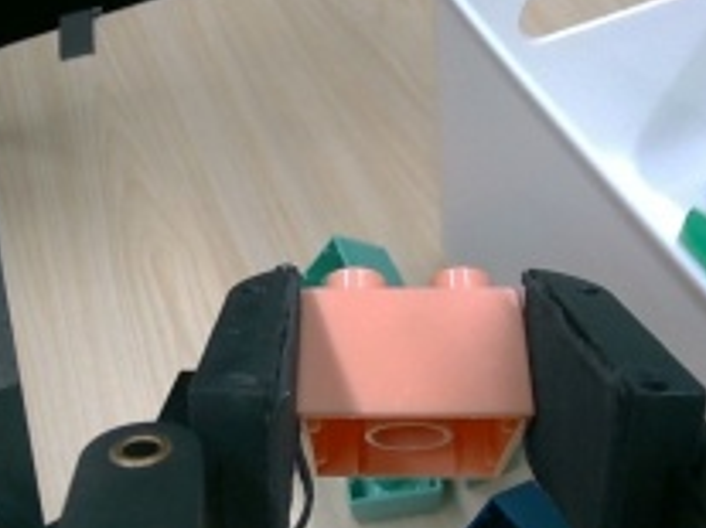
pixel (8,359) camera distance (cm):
105.5
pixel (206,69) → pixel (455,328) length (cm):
36.3
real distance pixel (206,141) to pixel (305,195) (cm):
6.9
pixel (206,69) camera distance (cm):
42.6
